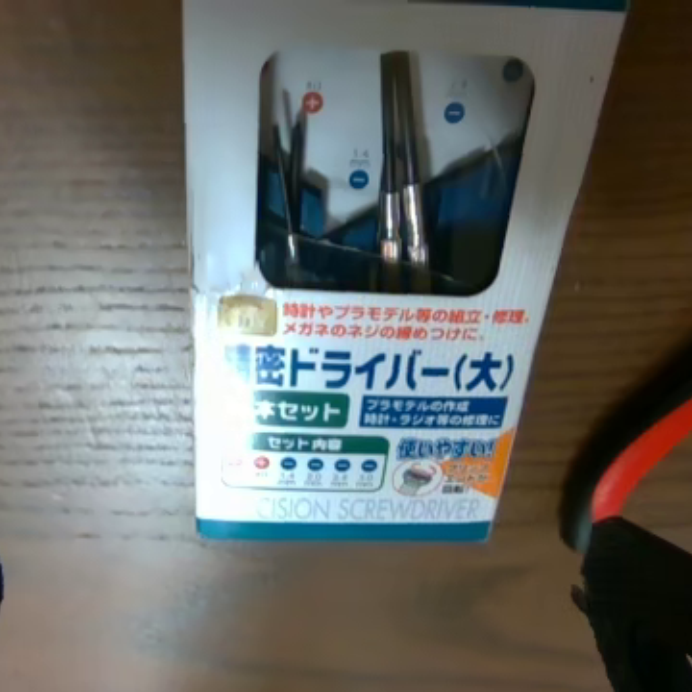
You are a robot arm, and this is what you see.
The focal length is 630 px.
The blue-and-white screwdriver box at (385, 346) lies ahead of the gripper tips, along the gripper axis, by 5 cm.
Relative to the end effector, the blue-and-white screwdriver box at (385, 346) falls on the right.
